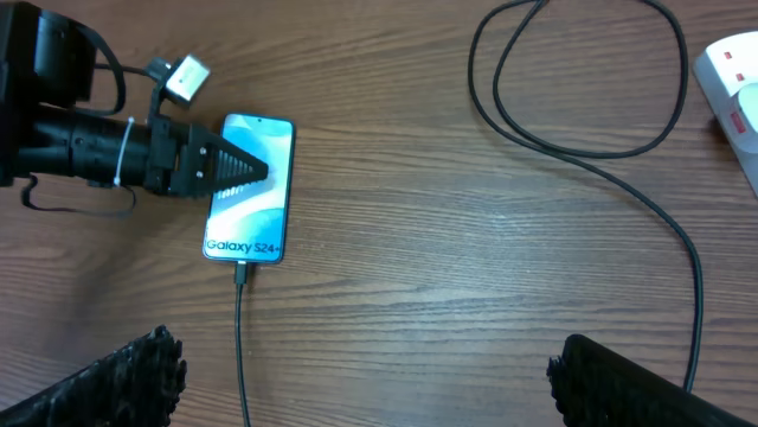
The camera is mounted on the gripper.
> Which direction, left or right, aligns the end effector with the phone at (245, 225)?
Left, that's it.
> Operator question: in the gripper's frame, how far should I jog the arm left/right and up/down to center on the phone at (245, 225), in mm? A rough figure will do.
Go 135 millimetres left and 105 millimetres down.
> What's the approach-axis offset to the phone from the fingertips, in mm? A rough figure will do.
278 millimetres along the approach axis.
